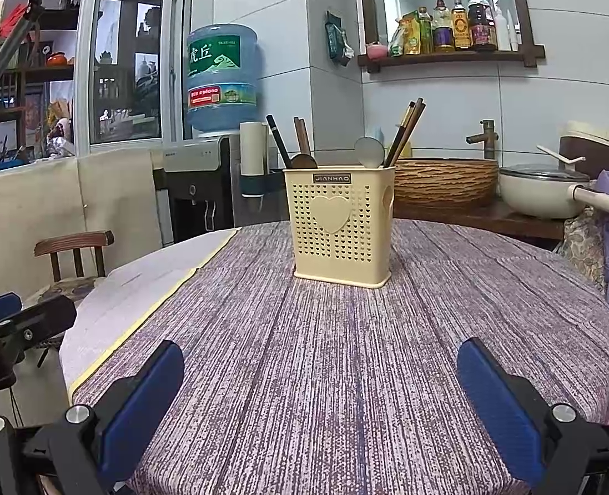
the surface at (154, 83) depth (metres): 1.155
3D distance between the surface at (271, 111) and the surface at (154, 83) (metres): 0.505
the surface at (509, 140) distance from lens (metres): 1.081
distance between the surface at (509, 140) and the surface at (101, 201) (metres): 1.481
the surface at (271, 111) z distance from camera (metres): 1.186
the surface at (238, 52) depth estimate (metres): 1.006
